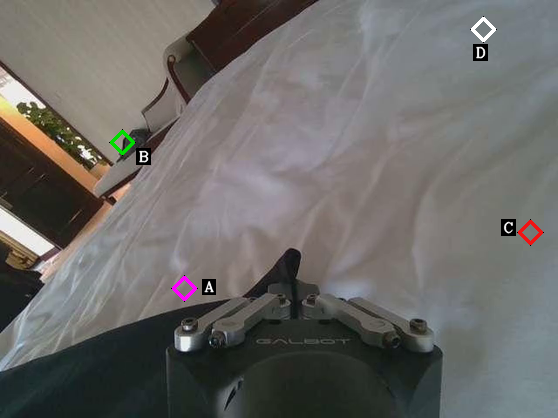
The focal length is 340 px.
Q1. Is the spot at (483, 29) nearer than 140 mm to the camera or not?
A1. nope

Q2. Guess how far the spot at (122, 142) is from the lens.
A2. 4160 mm

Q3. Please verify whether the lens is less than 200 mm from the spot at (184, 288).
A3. nope

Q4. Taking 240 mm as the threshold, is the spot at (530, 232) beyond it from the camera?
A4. nope

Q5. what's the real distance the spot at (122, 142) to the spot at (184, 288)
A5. 4302 mm

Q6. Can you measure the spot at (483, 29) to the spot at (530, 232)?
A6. 251 mm

